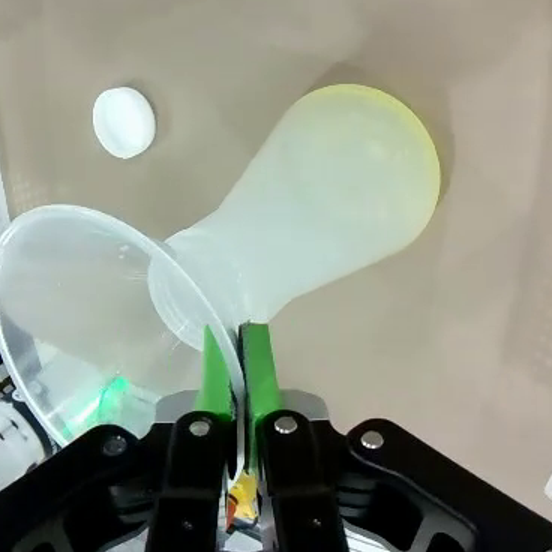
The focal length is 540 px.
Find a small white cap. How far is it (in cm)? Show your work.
Position in the image: (123, 119)
Endpoints: (124, 87), (124, 158)
Size in pixels = 158 − 87 = 71 px
Real size ≈ 5.5 cm
Distance = focal length × real size / size in pixels = 540 × 5.5 / 71 = 41.8 cm
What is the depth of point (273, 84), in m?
0.33
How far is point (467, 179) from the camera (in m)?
0.28
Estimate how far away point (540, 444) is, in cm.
30.6
